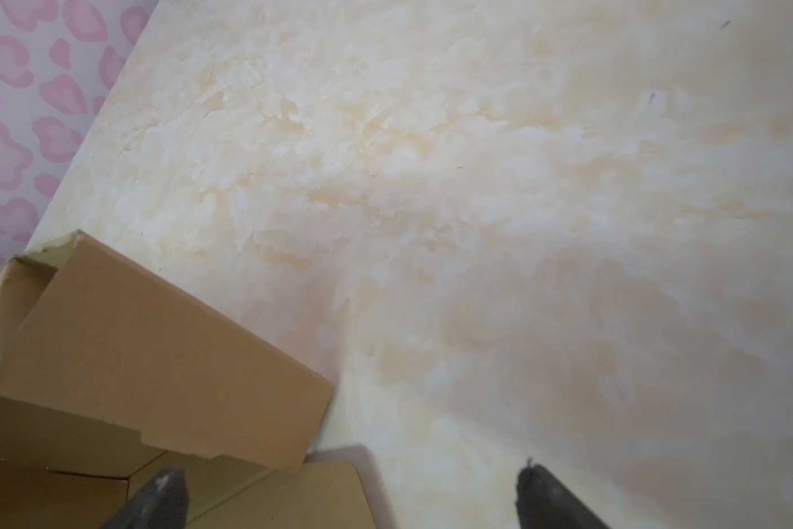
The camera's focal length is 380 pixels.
Counting only the direction the gripper points, the box @ (89, 380) is ahead of the jaw tips by 3.8 cm.
The off-center distance of the box @ (89, 380) from the gripper centerline is 9.0 cm left.
